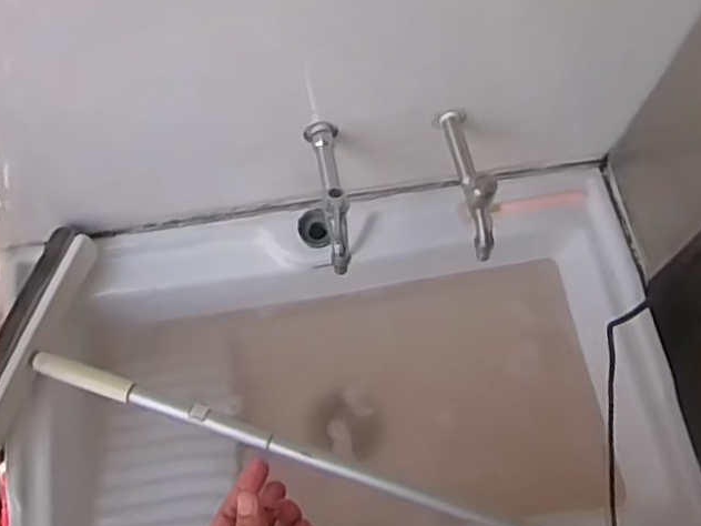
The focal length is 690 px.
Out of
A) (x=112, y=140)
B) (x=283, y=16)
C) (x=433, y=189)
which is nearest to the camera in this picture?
(x=283, y=16)

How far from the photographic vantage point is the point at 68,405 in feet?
2.882

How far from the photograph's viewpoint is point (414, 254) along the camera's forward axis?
100.4cm

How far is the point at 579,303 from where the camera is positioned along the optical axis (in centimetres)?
95.9

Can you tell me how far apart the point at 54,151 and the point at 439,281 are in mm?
550

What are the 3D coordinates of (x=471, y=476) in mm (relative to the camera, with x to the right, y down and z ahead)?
(172, 302, 957)

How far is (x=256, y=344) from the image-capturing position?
1.009m

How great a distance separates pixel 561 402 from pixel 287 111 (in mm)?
534

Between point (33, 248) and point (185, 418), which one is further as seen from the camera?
point (33, 248)

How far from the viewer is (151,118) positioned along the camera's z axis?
0.878 metres

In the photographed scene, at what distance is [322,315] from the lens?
1.015m

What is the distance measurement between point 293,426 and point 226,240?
29.3 cm

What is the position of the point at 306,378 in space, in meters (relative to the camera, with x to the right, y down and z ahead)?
(-0.065, 0.173, 1.017)

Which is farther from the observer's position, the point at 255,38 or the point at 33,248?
the point at 33,248

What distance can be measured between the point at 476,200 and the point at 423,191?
25.5 cm

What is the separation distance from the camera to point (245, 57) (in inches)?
32.98

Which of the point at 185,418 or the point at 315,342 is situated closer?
the point at 185,418

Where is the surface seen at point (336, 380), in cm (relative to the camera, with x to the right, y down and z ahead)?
(-2.0, 17.5, 101.7)

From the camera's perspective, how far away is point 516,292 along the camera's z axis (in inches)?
38.43

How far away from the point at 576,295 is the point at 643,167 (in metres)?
0.198

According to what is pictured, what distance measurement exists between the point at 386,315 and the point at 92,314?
16.47 inches

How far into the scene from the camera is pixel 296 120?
2.855ft

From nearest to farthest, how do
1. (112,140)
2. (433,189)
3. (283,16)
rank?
1. (283,16)
2. (112,140)
3. (433,189)
